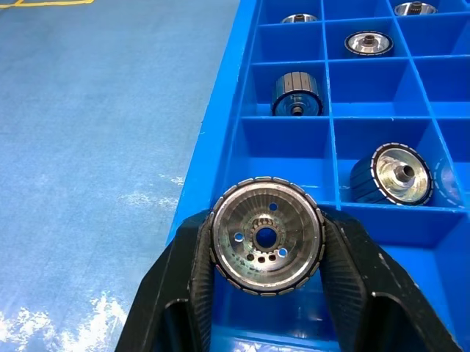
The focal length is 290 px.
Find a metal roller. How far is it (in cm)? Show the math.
Location: (266, 236)
Endpoints: (267, 177), (267, 295)
Apparent span = 295 - 177 = 118 px
True span ≈ 3.8 cm
Depth = focal length * true span / apparent span = 290 * 3.8 / 118 = 9.3 cm
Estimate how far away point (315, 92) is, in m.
0.172
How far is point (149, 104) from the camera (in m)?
0.270
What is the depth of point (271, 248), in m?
0.097
